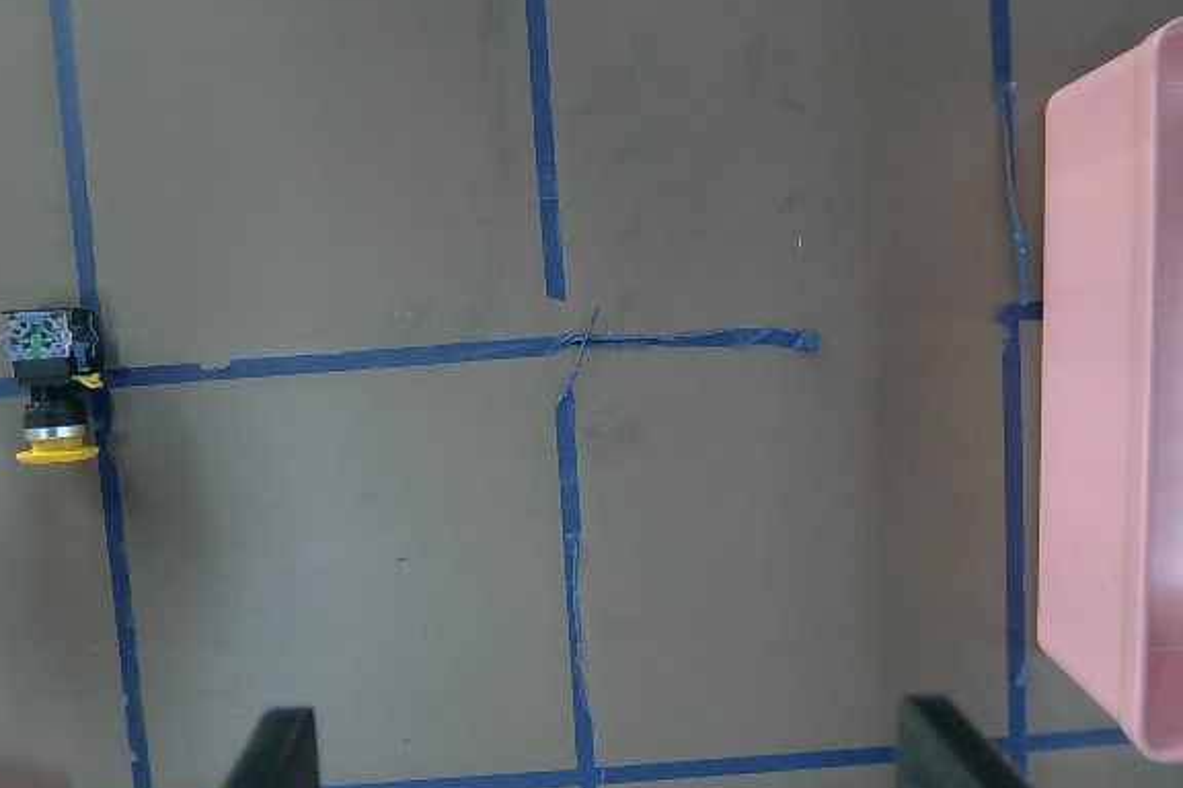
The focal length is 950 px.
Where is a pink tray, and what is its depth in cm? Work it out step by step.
Location: (1112, 335)
Edge pixels: (1110, 62), (1110, 711)
Apparent span = 711 - 62 = 649 px
Physical span ≈ 29.7 cm
Depth = focal length · physical span / apparent span = 950 · 29.7 / 649 = 43.5 cm
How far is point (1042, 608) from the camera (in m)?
0.508
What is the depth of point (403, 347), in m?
0.501
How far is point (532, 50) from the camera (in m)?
0.489
